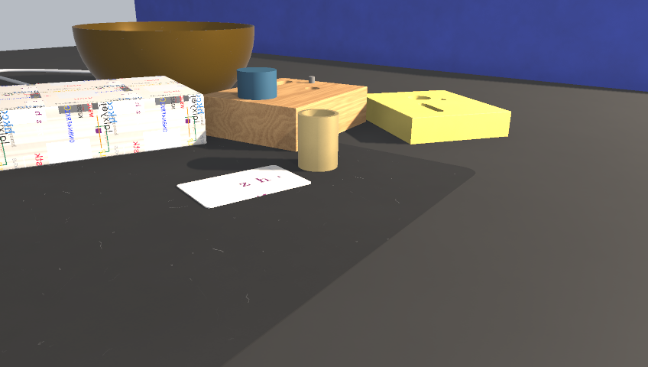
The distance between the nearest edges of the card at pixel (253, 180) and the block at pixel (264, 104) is 45 millimetres.
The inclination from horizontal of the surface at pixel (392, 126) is 90°.
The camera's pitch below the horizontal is 20°.
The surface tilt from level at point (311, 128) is 90°.
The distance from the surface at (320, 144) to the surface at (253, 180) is 60 millimetres.
